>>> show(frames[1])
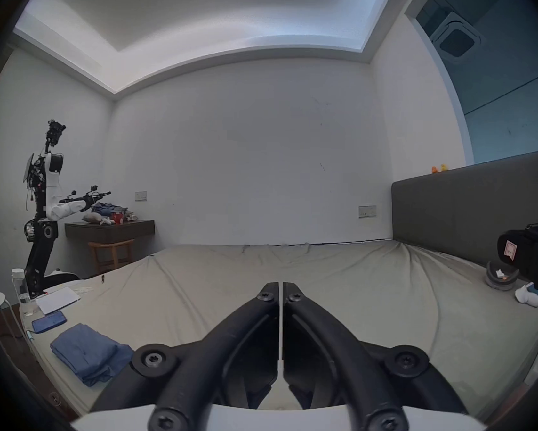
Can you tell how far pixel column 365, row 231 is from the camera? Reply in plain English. About 1.4 metres from the camera.
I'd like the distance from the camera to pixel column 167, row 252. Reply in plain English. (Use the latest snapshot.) 1.3 metres, roughly.
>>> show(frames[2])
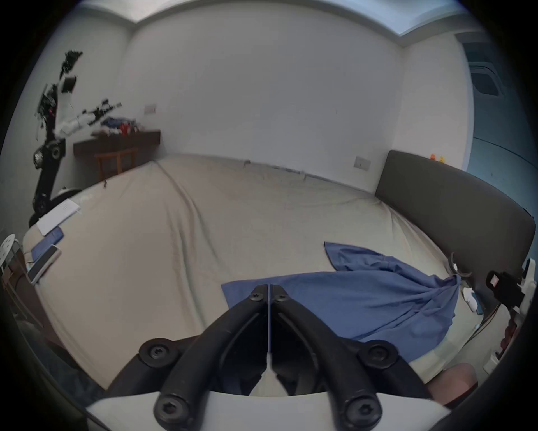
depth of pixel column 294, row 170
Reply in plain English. About 1.4 metres.
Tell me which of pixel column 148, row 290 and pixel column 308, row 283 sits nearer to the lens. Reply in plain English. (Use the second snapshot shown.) Pixel column 148, row 290 is in front.
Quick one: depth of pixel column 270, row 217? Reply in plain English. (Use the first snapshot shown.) I'd estimate 1.5 metres.
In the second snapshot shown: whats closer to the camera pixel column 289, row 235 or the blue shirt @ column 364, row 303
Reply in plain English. The blue shirt @ column 364, row 303 is nearer the lens.
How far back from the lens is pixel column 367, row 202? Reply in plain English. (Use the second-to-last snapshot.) 1.4 metres.
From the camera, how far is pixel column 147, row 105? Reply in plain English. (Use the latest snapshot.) Approximately 1.1 metres.
